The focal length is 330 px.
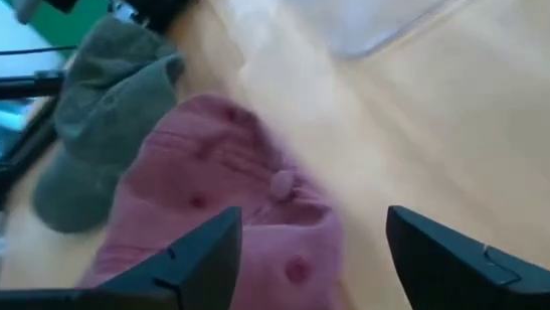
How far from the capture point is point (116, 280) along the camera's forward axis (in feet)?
0.203

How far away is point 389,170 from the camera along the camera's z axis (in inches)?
6.78

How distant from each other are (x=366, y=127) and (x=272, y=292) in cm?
10.5

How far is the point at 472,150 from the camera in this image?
15.1 centimetres

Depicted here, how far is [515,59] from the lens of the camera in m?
0.154

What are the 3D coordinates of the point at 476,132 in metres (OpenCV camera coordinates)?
(0.097, -0.011, 0.153)

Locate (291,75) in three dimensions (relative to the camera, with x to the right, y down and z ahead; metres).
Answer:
(0.012, -0.058, 0.243)

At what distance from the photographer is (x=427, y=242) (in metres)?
0.078

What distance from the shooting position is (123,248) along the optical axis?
185 millimetres

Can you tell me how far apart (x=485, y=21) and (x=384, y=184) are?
102mm

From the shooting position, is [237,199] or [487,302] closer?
[487,302]

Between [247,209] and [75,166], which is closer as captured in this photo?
[247,209]

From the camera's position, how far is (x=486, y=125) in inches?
5.98

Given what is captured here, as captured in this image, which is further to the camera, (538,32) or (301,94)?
(301,94)

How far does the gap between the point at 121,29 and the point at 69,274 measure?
248 mm

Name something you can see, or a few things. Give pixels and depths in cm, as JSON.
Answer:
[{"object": "hat", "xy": [248, 258], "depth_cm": 15.0}]

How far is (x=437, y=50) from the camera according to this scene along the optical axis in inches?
7.07
